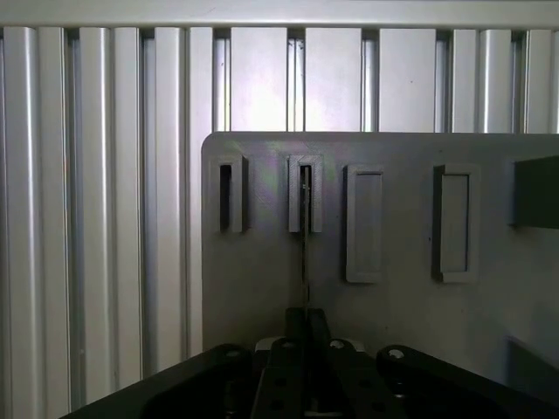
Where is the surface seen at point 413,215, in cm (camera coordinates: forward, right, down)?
(17.6, 6.9, 0.1)

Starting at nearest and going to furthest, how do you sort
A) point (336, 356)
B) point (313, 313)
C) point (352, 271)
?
point (336, 356) < point (313, 313) < point (352, 271)

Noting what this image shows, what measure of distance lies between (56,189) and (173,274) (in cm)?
7.8

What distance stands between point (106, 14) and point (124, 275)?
0.459 feet

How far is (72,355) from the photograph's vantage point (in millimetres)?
186

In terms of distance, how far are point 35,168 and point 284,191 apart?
0.442 ft

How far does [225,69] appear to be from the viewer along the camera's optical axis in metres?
0.186

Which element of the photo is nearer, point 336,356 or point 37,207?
point 336,356

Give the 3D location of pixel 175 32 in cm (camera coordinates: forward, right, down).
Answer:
(18.1, -5.5, -9.6)

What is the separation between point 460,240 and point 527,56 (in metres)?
0.108

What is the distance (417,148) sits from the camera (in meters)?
0.176

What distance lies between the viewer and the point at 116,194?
18.4 centimetres

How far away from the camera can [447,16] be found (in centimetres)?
18.2

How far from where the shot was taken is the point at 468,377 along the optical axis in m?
0.088

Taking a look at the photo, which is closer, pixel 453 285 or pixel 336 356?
pixel 336 356

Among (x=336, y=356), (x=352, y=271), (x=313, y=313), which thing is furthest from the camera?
(x=352, y=271)

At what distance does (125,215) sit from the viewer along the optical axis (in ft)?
0.604

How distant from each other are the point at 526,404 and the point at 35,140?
23.0 cm

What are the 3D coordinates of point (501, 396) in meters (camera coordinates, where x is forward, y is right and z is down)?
(0.079, 0.052, 0.043)

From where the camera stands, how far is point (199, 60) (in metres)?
0.182

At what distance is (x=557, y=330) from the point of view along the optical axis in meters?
0.179

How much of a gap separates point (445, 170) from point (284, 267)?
0.093m
